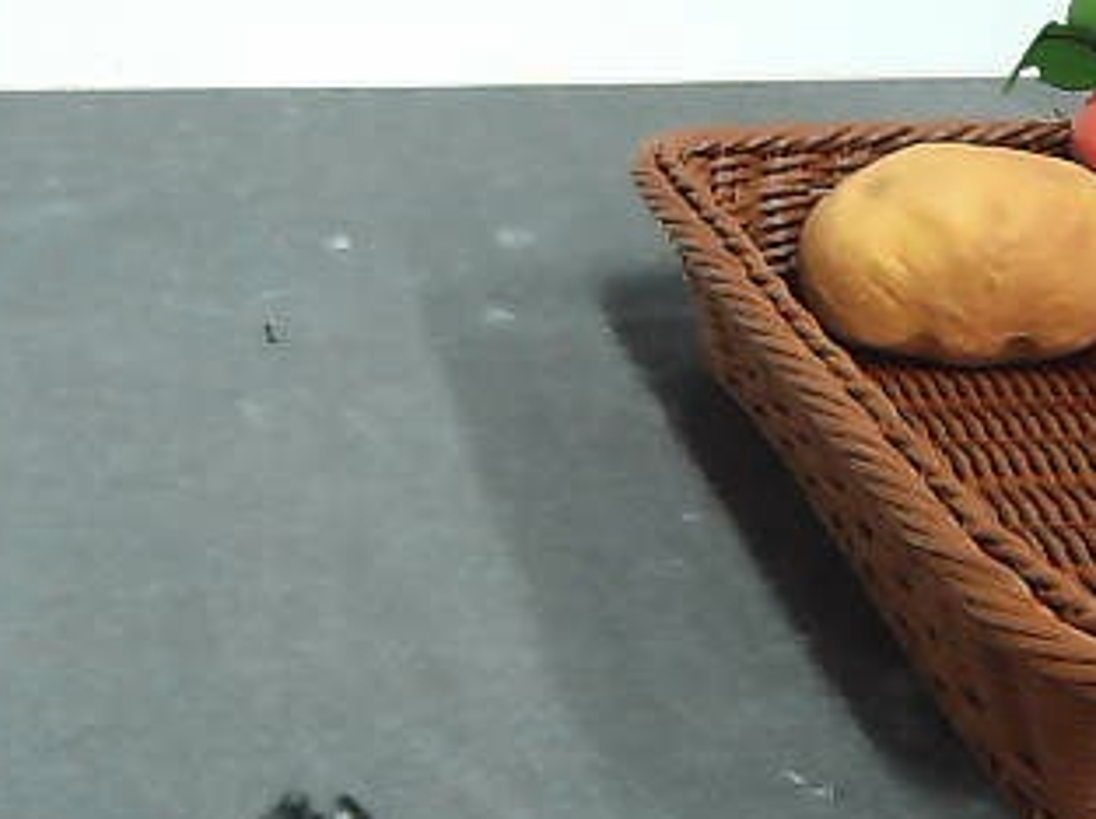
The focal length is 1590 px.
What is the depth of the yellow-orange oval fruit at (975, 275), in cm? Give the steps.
Real span ~ 5.9 cm
Edge pixels: (975, 148), (975, 362)
Span in pixels = 362 - 148 = 214 px
Depth = focal length * real span / span in pixels = 1590 * 5.9 / 214 = 43.8 cm
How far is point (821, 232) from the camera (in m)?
0.457
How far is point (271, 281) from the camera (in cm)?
54.2
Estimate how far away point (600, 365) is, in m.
0.488
